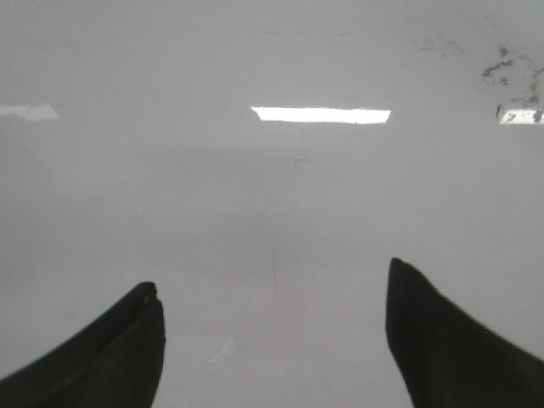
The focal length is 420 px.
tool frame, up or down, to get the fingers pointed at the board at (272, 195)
down
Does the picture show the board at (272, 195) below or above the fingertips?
above
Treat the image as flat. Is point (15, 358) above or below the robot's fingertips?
below
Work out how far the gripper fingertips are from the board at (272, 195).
23.0 centimetres
